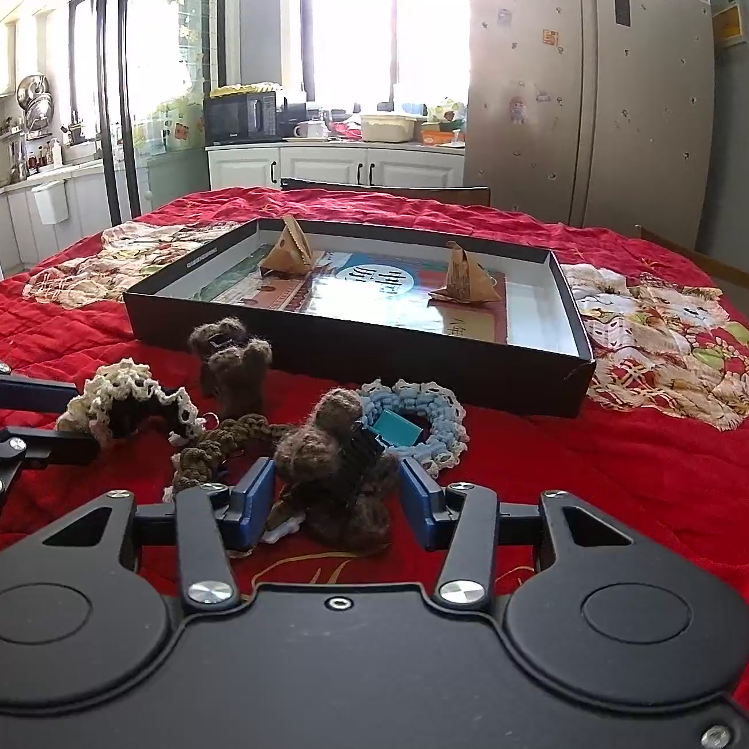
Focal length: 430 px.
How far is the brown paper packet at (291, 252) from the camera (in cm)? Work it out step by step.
Actual size ~ 3.9 cm
Opposite edges: (275, 244), (313, 263)
Size in pixels = sqrt((313 - 275)**2 + (263 - 244)**2) = 42 px
Distance from the camera = focal length * actual size / size in pixels = 430 * 3.9 / 42 = 39.9 cm
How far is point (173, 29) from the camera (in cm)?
170.4
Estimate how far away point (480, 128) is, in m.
1.255
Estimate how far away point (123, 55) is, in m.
1.405
